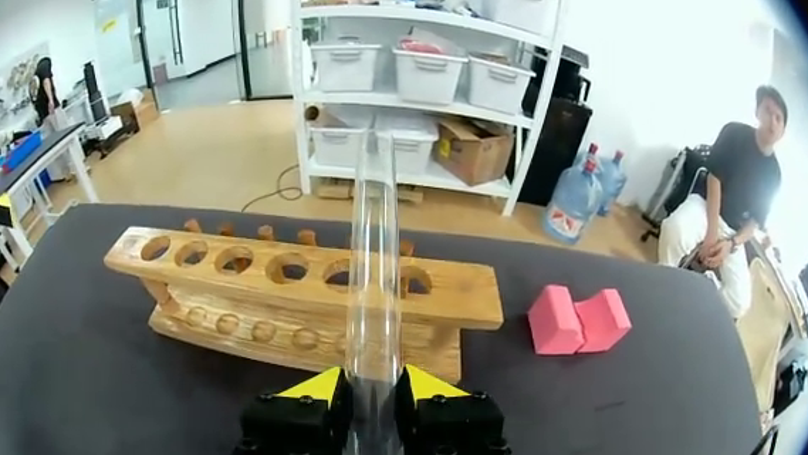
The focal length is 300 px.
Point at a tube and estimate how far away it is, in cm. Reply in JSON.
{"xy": [374, 454], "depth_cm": 8.7}
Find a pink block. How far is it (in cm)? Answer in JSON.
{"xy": [557, 327], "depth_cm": 18.6}
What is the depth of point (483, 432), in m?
0.07
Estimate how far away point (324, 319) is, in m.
0.20
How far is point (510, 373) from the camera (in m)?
0.20
